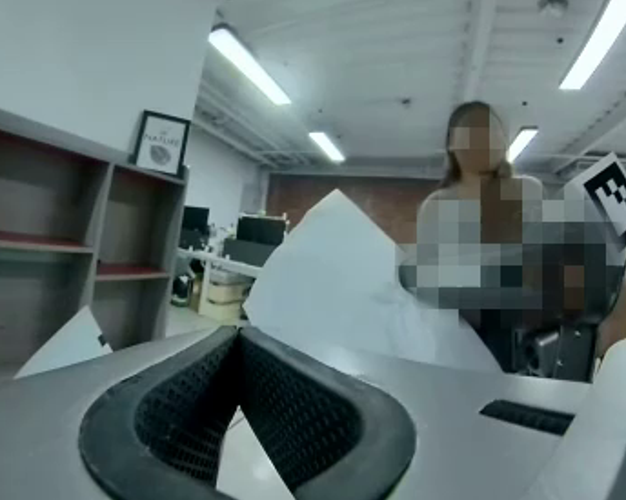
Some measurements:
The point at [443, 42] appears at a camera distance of 202.7 centimeters.
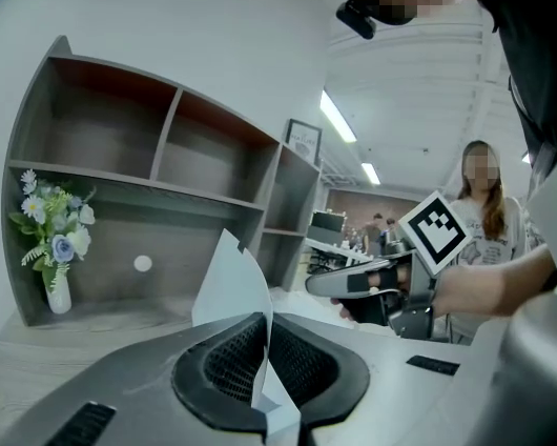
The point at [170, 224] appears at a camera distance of 39.7 centimeters.
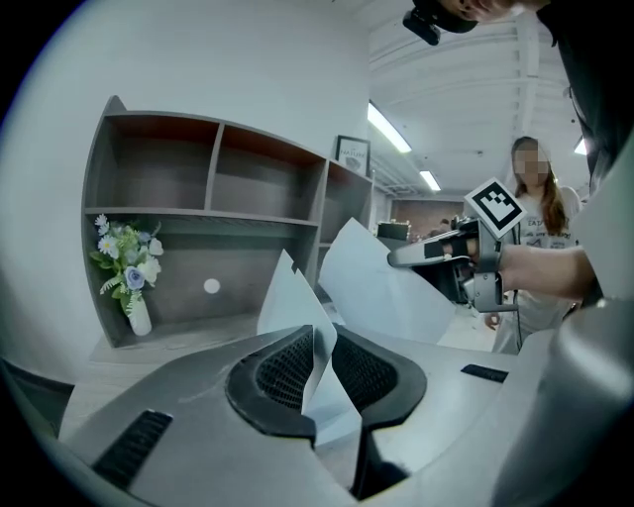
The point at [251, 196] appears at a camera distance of 44.0 centimeters.
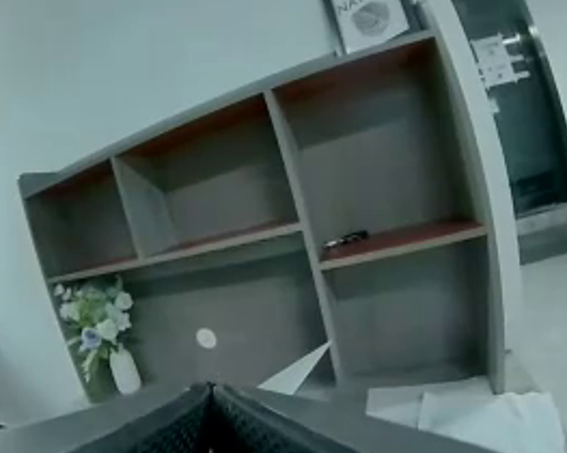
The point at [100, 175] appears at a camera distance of 64.8 centimeters.
